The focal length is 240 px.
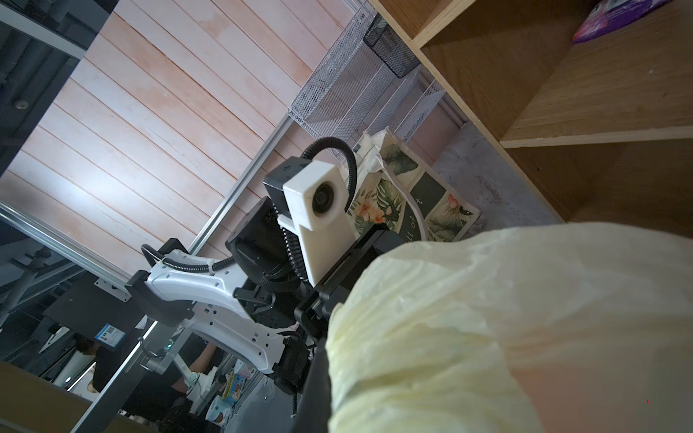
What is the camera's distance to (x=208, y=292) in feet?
1.078

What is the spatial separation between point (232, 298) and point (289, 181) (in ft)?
0.728

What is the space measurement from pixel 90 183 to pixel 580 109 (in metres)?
1.041

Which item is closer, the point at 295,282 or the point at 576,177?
the point at 295,282

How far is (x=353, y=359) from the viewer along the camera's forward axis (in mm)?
63

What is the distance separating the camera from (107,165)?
69.7 cm

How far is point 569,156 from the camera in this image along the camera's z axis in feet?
1.010

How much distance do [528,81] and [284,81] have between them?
24.04 inches

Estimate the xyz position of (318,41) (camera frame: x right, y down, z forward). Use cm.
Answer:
(-3.3, -47.0, 70.8)

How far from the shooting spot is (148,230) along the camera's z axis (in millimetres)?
746

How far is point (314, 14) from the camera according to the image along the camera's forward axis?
69.3cm

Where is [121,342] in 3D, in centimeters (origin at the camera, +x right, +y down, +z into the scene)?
(-69.7, 40.7, 80.9)

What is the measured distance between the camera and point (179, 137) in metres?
0.710

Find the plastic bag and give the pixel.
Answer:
(506, 329)

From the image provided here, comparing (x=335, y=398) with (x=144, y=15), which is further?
(x=144, y=15)

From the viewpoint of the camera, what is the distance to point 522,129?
270mm

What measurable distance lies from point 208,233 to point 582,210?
81.8 centimetres

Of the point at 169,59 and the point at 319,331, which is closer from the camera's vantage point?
the point at 319,331
